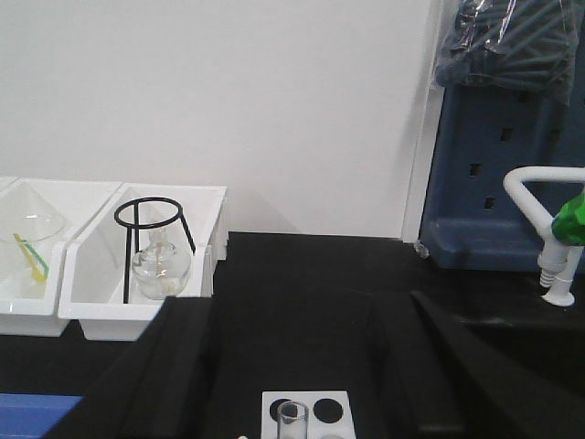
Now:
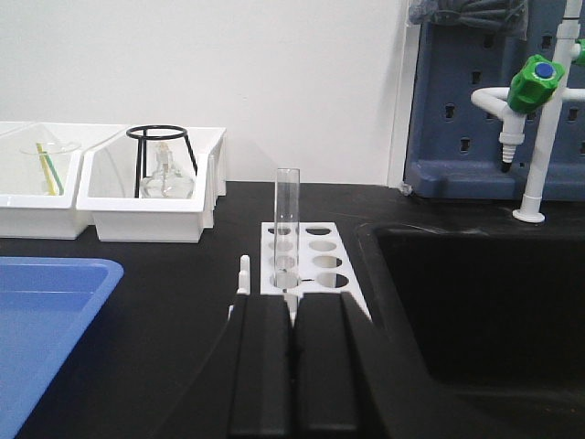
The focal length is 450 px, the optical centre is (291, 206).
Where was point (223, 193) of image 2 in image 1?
[223, 257]
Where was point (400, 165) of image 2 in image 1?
[417, 217]
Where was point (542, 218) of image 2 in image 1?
[572, 299]
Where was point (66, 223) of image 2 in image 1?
[50, 323]
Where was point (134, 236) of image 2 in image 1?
[125, 336]
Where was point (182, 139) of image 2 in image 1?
[178, 221]
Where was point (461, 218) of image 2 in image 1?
[482, 298]
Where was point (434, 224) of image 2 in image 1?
[453, 309]
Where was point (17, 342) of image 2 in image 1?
out of view
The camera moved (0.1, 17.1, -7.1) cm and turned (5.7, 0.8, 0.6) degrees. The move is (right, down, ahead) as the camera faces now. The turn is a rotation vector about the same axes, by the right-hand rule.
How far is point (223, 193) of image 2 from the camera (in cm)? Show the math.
Same point in image 1: (223, 257)
Lens distortion: small
Corrected for the turn = (223, 257) rotated by (-5.7, -0.8, -0.6) degrees = (216, 304)
Parallax in y = 304 - 193 = 111 px
Pixels from centre = 304 - 206 = 98 px
Depth = (focal length * move down - pixels from centre * move ahead) / parallax = (450 * 17.1 - 98 * (-7.1)) / 111 = (7695 - (-695.8)) / 111 = 8390.8 / 111 = 75.6 cm
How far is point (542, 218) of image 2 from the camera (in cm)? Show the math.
Same point in image 1: (572, 299)
Lens distortion: small
Corrected for the turn = (572, 299) rotated by (-5.7, -0.8, -0.6) degrees = (572, 343)
Parallax in y = 343 - 218 = 125 px
Pixels from centre = 343 - 206 = 137 px
Depth = (focal length * move down - pixels from centre * move ahead) / parallax = (450 * 17.1 - 137 * (-7.1)) / 125 = (7695 - (-972.7)) / 125 = 8667.7 / 125 = 69.3 cm
